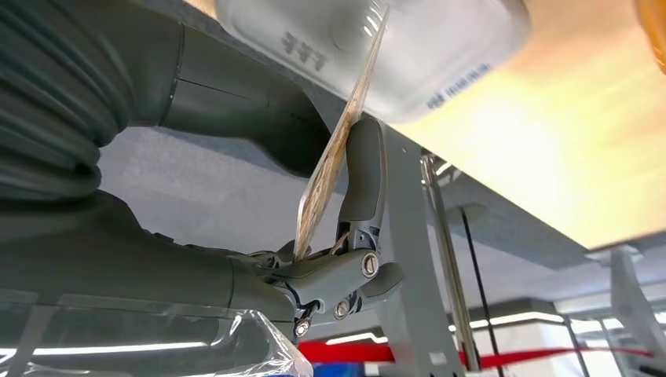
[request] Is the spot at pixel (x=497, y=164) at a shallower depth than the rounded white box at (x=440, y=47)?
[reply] no
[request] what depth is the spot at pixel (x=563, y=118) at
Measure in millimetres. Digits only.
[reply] 239
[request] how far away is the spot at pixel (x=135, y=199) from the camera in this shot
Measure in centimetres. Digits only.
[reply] 174.3
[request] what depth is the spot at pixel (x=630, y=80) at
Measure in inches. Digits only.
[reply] 8.3
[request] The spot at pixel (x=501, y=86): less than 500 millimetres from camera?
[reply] yes
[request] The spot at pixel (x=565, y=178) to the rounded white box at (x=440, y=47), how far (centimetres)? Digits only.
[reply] 24.5
